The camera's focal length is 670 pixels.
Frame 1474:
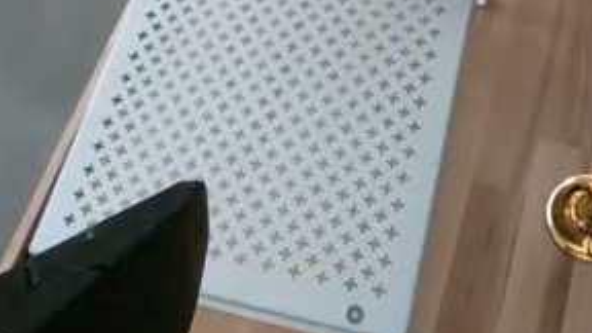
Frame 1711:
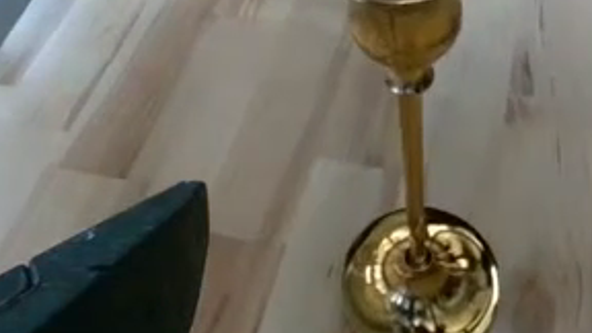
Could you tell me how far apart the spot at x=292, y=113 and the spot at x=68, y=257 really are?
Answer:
Approx. 27 centimeters.
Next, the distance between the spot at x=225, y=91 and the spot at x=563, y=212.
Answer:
Approx. 18 centimeters.
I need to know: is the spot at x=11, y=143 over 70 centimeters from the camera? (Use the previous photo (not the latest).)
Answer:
Yes.
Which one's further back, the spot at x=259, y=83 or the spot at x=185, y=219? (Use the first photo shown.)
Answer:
The spot at x=259, y=83.
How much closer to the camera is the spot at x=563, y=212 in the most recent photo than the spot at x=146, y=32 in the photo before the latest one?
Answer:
16 centimeters.
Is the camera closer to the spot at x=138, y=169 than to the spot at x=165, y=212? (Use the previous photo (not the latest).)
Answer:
No.
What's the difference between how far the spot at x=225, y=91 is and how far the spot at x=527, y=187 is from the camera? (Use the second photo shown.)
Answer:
Approx. 6 centimeters.
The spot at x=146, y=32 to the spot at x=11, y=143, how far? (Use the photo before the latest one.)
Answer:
Approx. 137 centimeters.
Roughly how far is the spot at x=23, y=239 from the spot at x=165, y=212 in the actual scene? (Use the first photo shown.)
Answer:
Approx. 53 centimeters.
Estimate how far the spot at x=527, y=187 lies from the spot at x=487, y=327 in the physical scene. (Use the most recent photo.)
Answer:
Approx. 7 centimeters.
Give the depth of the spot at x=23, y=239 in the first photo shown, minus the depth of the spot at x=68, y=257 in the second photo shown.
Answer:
50 centimeters.
